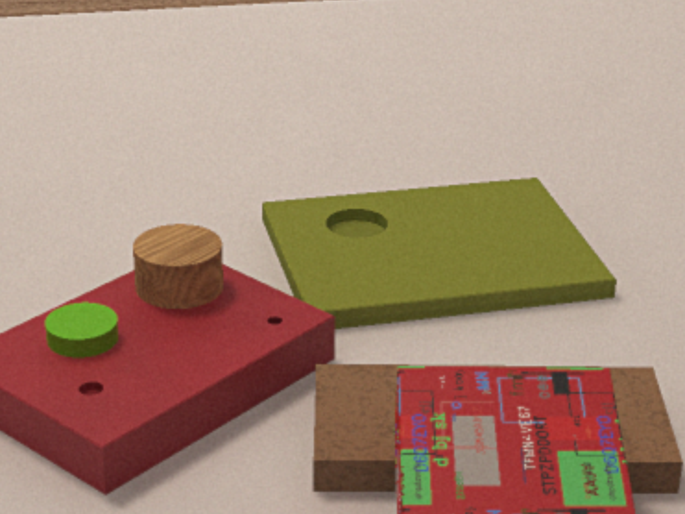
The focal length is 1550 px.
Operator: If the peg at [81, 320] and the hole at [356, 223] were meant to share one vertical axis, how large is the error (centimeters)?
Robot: 14.2
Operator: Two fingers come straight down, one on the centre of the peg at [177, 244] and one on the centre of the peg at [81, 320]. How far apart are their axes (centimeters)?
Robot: 4.6
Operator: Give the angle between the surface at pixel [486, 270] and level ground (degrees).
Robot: 0
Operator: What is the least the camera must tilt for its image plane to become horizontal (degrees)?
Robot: 61
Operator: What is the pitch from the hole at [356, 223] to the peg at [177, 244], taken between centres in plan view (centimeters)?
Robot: 9.5
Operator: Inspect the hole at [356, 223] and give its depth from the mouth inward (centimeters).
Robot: 0.5
